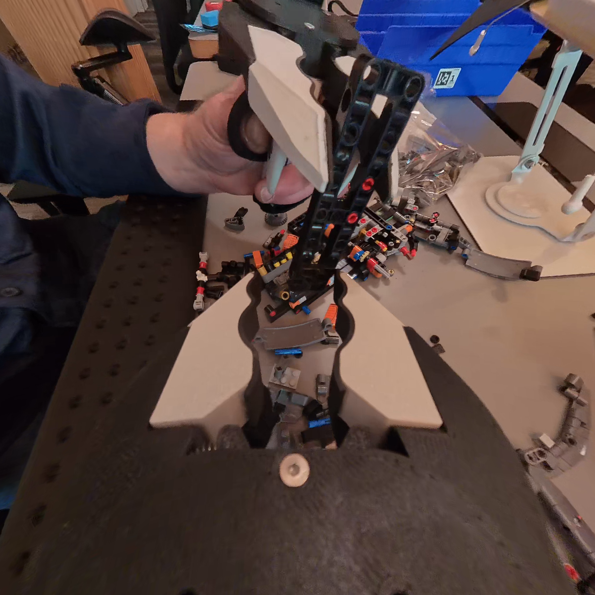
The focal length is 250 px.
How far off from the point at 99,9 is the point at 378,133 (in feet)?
2.445

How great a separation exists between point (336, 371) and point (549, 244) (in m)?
0.372

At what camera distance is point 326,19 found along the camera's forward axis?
15.3 cm

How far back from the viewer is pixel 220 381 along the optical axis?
0.072 m

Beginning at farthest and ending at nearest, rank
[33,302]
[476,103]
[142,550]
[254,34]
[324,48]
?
1. [476,103]
2. [33,302]
3. [324,48]
4. [254,34]
5. [142,550]

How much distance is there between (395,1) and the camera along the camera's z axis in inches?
20.58

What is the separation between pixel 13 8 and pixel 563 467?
98.5 cm

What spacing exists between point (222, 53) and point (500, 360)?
0.987 ft

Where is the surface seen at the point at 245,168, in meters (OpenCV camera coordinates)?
(-0.044, -0.109, 0.210)

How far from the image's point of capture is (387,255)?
27.2 centimetres

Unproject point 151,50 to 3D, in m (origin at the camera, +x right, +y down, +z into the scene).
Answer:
(-1.572, -2.656, 2.679)

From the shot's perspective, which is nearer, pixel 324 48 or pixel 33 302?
pixel 324 48

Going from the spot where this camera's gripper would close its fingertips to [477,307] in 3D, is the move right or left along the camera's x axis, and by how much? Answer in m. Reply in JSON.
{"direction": "right", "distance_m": 0.183}

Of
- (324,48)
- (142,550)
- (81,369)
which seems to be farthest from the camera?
(81,369)

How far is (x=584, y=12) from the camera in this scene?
0.683 feet

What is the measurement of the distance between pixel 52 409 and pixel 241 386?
210mm

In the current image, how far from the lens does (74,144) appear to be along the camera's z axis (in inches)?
10.58

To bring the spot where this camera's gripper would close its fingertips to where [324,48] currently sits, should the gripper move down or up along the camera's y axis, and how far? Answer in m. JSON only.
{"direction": "up", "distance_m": 0.127}

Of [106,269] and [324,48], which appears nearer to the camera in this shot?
[324,48]

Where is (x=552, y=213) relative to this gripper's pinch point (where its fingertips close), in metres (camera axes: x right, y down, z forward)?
(0.327, -0.093, 0.168)

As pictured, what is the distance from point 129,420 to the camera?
0.202ft

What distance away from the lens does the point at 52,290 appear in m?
0.282

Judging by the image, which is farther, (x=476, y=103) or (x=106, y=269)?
(x=476, y=103)

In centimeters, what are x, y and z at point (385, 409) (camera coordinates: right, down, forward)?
(2.3, 2.9, 6.5)

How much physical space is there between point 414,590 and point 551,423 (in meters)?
0.253

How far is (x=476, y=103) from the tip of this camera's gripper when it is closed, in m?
0.620

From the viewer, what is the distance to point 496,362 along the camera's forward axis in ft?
0.738
